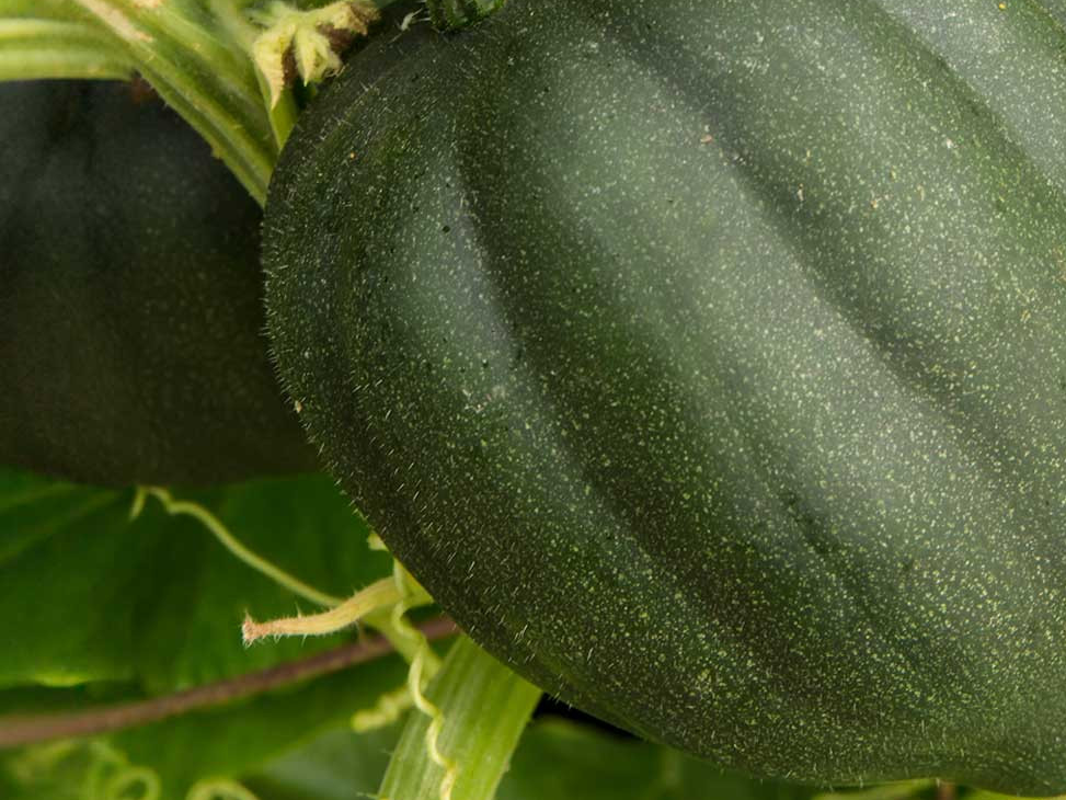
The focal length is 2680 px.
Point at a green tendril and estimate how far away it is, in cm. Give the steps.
Location: (231, 543)
Edge pixels: (141, 487), (339, 605)
Apparent span = √((339 - 141)² + (605 - 487)²) = 230 px
True span ≈ 3.8 cm
Distance = focal length × true span / apparent span = 2680 × 3.8 / 230 = 44.3 cm
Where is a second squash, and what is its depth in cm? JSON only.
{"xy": [777, 332], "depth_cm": 33.3}
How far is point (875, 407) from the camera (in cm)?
33.4
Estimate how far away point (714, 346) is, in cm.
33.2
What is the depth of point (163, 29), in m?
0.381
